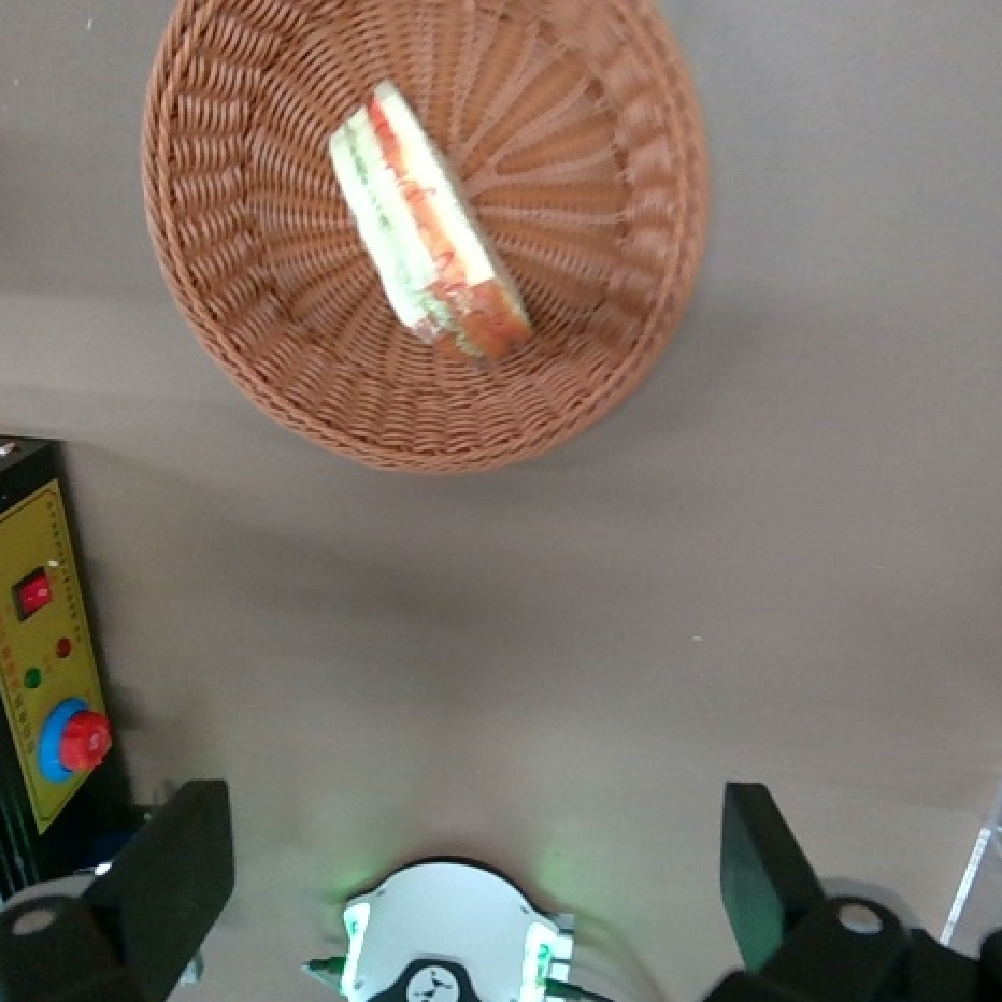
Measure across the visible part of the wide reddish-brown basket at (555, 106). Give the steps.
Actual size ≈ 29.2 cm
Edge pixels: (153, 236), (704, 236)
Apparent size = 704 − 153 = 551 px
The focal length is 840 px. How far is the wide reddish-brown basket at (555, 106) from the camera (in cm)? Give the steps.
Distance = focal length × actual size / apparent size = 840 × 29.2 / 551 = 44.5 cm
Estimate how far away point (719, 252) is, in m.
0.484
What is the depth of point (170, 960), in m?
0.125
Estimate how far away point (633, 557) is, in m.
0.574
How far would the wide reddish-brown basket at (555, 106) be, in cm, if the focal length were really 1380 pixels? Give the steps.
Distance = focal length × actual size / apparent size = 1380 × 29.2 / 551 = 73.1 cm
